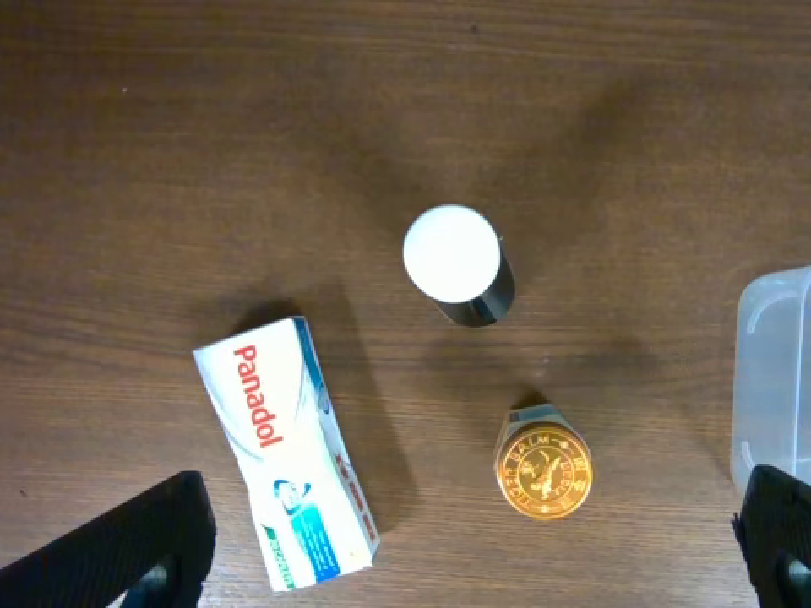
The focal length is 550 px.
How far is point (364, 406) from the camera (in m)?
0.28
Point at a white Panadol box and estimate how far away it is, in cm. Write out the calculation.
Location: (286, 443)
Endpoints: (243, 471), (343, 437)
Span in pixels = √((343 - 243)² + (471 - 437)²) = 106 px
True span ≈ 4.7 cm
Depth = focal length · true span / span in pixels = 550 · 4.7 / 106 = 24.4 cm
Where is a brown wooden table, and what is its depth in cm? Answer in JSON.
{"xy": [141, 152], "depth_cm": 28.7}
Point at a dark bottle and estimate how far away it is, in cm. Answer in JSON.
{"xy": [458, 267], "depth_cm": 17.3}
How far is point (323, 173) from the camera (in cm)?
28.4
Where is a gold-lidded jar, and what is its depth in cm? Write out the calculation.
Location: (543, 470)
Endpoints: (503, 495), (575, 433)
Span in pixels = √((575 - 503)² + (495 - 433)²) = 95 px
True span ≈ 3.9 cm
Depth = focal length · true span / span in pixels = 550 · 3.9 / 95 = 22.6 cm
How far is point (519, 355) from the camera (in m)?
0.28
